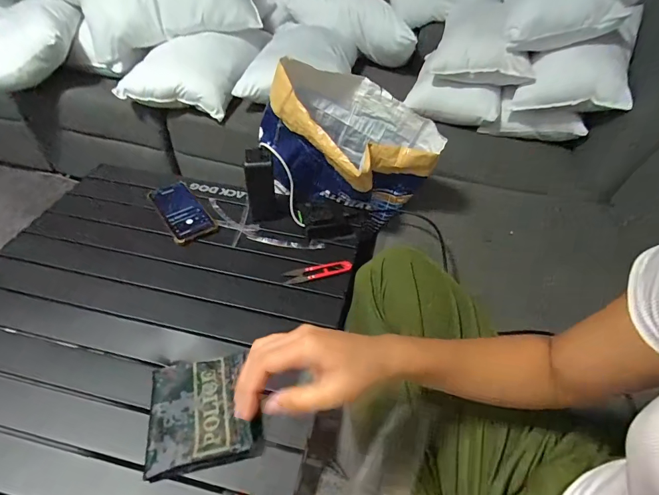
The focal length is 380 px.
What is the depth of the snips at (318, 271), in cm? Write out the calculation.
Edges: (288, 278), (352, 264)
Physical span across the line of sight ≈ 11.3 cm
Span in pixels = sqrt((352 - 288)^2 + (278 - 264)^2) = 66 px
Distance = focal length * physical span / span in pixels = 380 * 11.3 / 66 = 65.1 cm
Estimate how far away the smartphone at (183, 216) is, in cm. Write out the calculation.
Edges: (169, 186), (199, 237)
Physical span across the line of sight ≈ 11.5 cm
Span in pixels = sqrt((199 - 169)^2 + (237 - 186)^2) = 59 px
Distance = focal length * physical span / span in pixels = 380 * 11.5 / 59 = 74.1 cm
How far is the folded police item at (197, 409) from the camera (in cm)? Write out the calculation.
Edges: (246, 352), (146, 480)
Physical span across the line of sight ≈ 20.1 cm
Span in pixels = sqrt((246 - 146)^2 + (480 - 352)^2) = 162 px
Distance = focal length * physical span / span in pixels = 380 * 20.1 / 162 = 47.1 cm
